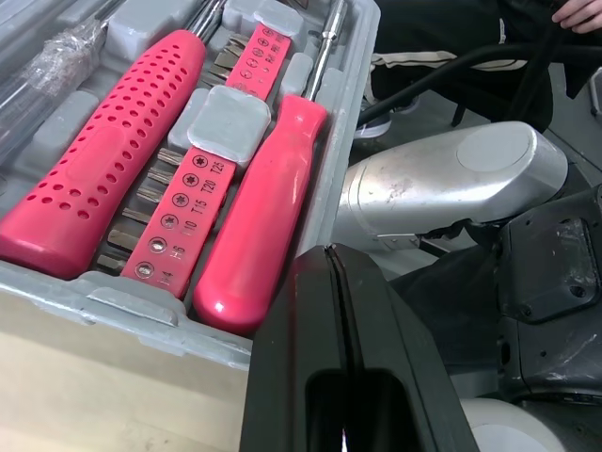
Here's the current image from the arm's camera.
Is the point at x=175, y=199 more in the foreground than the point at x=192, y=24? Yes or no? yes
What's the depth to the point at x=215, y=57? 150 mm
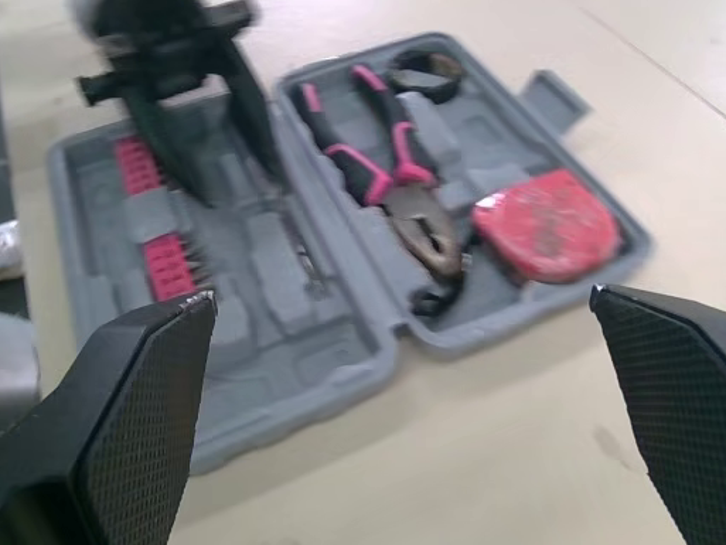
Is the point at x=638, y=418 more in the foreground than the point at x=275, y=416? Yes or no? yes
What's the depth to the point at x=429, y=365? 229 mm
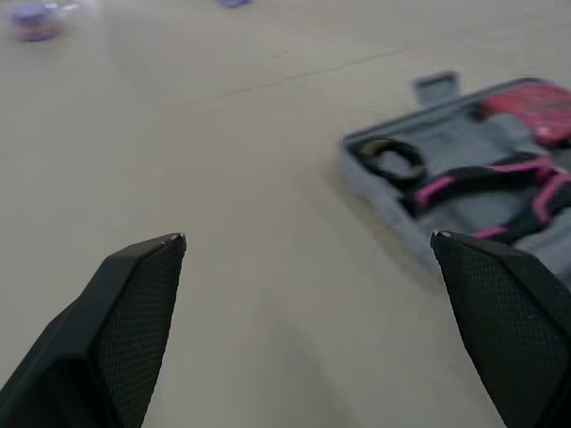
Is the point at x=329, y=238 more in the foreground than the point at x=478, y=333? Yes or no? no
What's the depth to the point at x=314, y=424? 141 mm
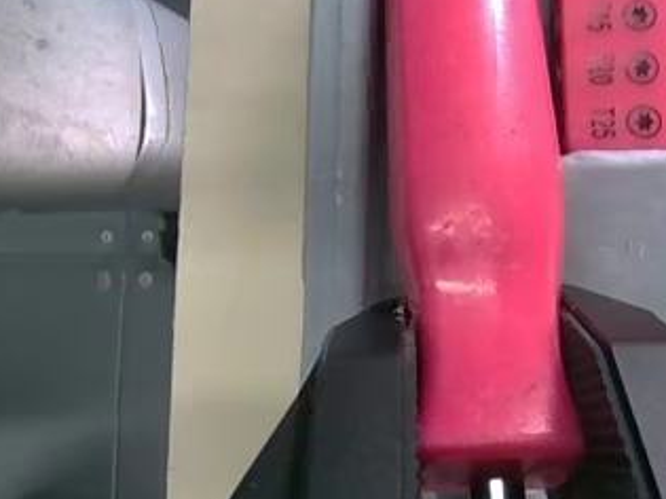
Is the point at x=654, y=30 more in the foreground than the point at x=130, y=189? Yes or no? yes
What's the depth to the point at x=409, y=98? 100 mm
